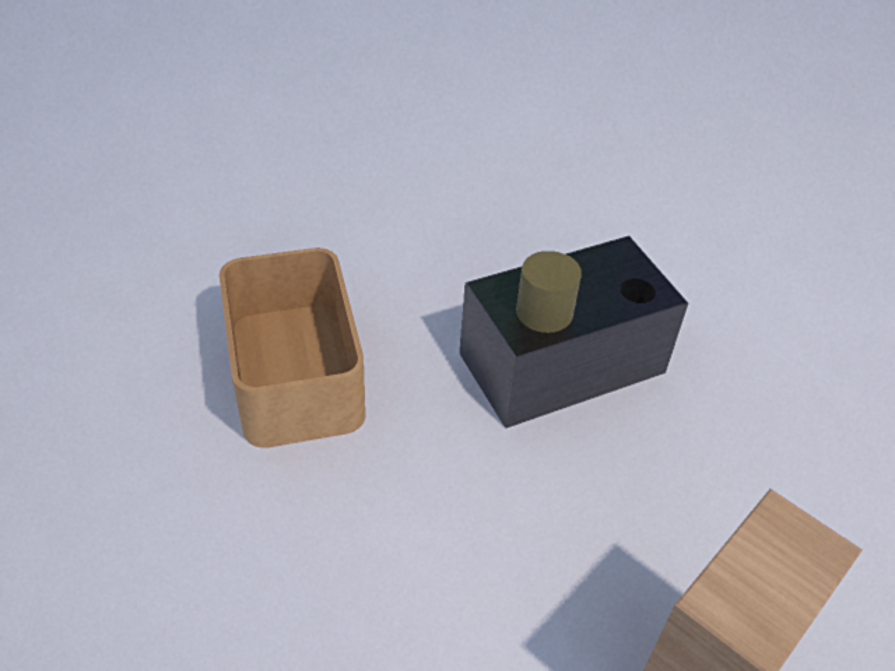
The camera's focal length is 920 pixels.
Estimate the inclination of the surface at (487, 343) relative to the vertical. 0°
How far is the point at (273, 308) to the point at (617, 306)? 16.6 cm
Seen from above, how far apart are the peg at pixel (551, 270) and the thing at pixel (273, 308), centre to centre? 11.0 cm
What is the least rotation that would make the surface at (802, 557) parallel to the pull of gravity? 90°
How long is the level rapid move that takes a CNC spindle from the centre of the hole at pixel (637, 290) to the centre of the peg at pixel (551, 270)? 4.5 cm
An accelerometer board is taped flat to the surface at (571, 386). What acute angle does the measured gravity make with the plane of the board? 0°
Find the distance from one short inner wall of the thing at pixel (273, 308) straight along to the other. 7.7 cm
